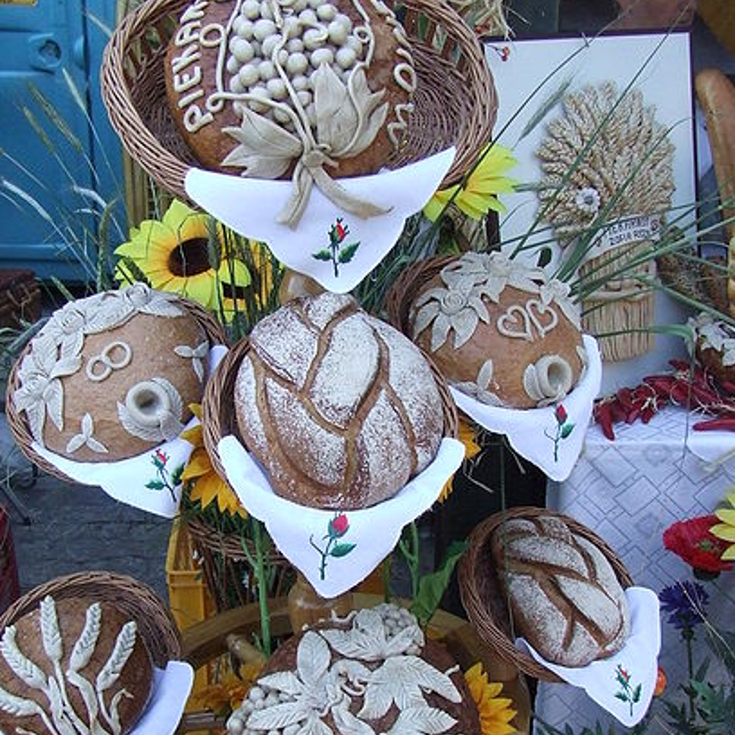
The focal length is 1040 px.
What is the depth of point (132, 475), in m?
1.068
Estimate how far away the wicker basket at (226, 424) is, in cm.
104.7
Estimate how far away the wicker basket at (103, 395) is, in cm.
116.8
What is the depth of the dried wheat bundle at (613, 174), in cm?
187.4
